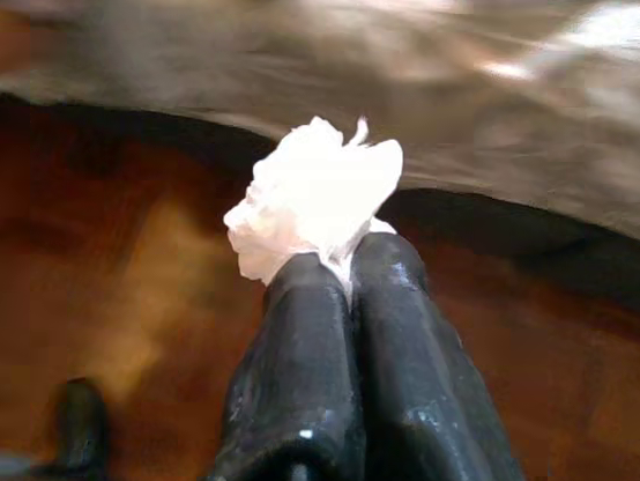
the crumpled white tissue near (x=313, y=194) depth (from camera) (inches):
3.8
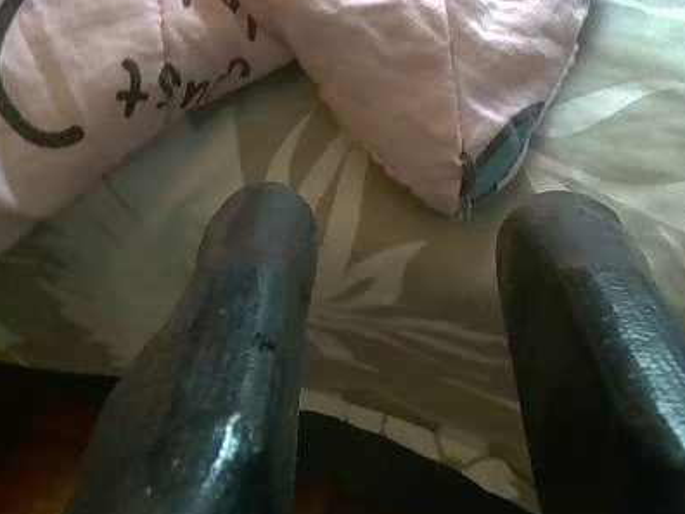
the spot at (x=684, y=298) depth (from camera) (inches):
7.0
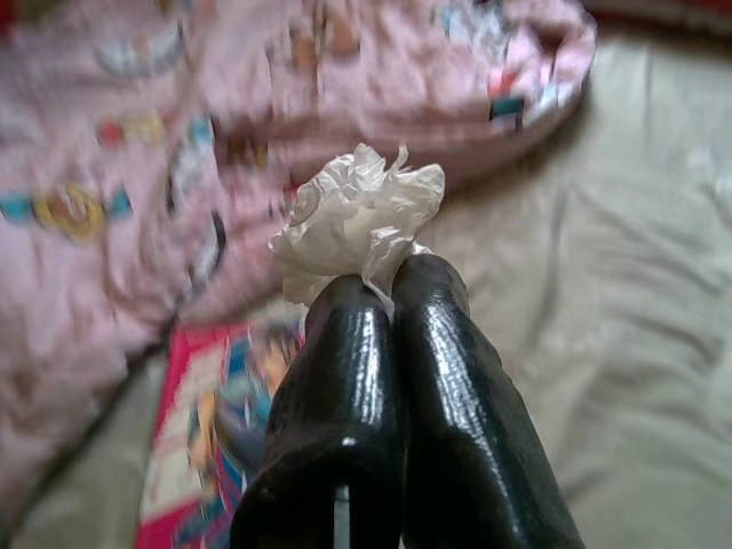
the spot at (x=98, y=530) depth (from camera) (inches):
10.5
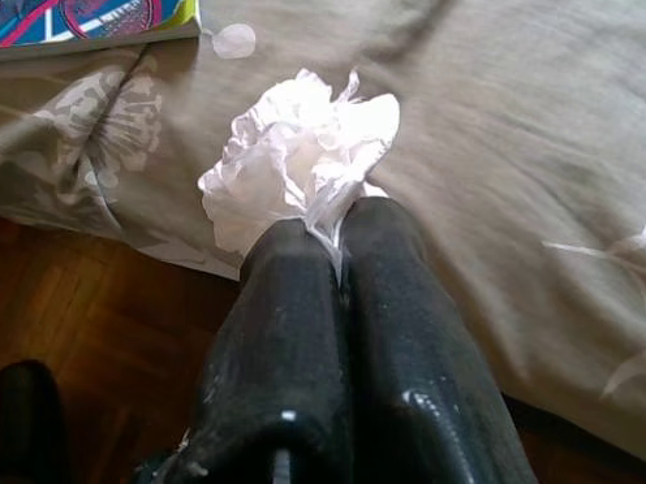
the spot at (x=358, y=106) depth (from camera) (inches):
4.5
